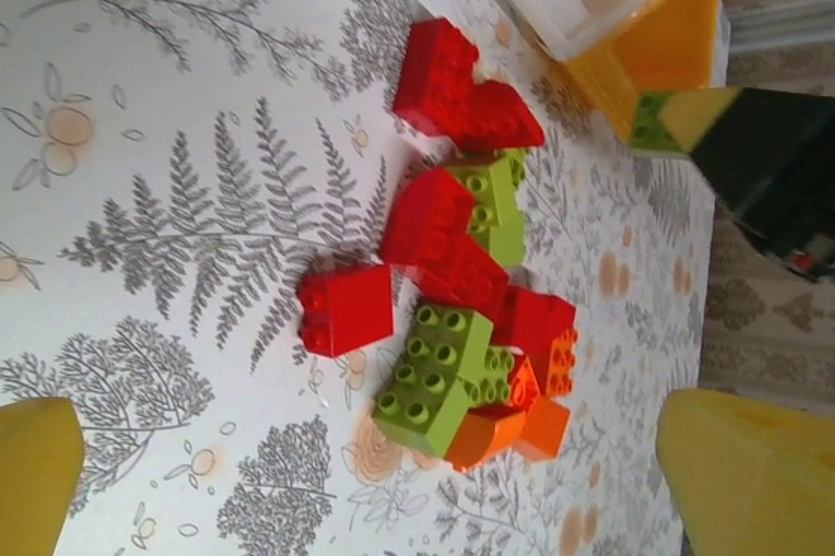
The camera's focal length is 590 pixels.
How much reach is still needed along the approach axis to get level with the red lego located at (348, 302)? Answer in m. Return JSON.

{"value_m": 0.125}

